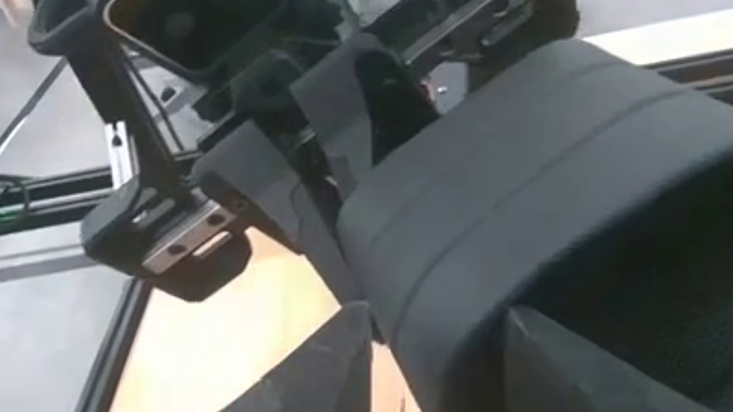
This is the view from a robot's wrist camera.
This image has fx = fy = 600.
Input: From the camera's viewpoint, is the surface at (535, 330) closer in than the surface at (494, 210)?
Options: Yes | No
Output: Yes
Input: checking depth order, the surface at (343, 245) or the surface at (290, 4) nearer the camera?
Options: the surface at (290, 4) | the surface at (343, 245)
Output: the surface at (343, 245)
Input: depth of the surface at (352, 24)
Options: 0.297 metres | 0.463 metres | 0.190 metres
Output: 0.190 metres
Input: What is the Euclidean distance between the surface at (279, 102) and the surface at (494, 210)?
Options: 0.050 metres | 0.190 metres | 0.098 metres | 0.368 metres
Output: 0.098 metres
Input: How far is the surface at (352, 24) from the surface at (396, 389)?
Options: 0.299 metres | 0.169 metres
Output: 0.299 metres
Input: What distance is the surface at (396, 389) from the camera at?
Options: 0.422 metres | 0.068 metres | 0.124 metres | 0.229 metres
Output: 0.422 metres
Input: The surface at (279, 102) closer than 0.3 metres to the lens?
Options: No | Yes
Output: Yes
